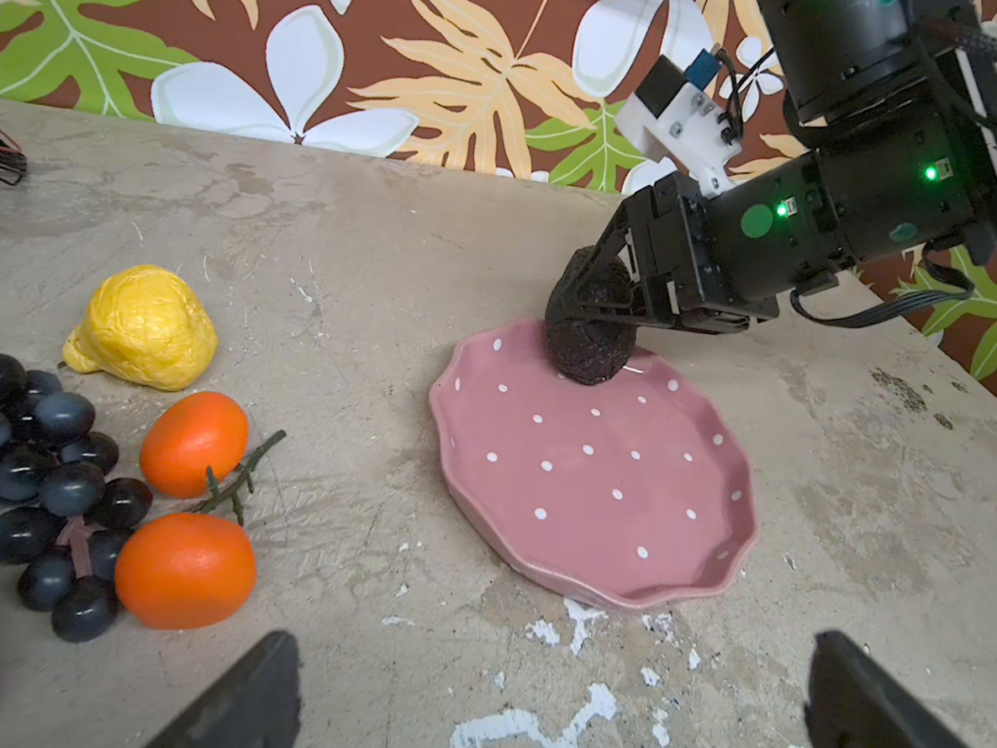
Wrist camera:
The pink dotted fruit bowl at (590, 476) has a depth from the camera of 32 cm.
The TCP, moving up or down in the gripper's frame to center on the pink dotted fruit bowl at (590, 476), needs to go 12 cm down.
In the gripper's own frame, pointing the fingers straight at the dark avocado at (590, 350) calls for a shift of 3 cm right and 7 cm down.
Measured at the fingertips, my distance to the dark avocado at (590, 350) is 26 cm.
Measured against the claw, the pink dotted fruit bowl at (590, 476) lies right.
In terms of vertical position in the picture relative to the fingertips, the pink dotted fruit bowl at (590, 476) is further up.
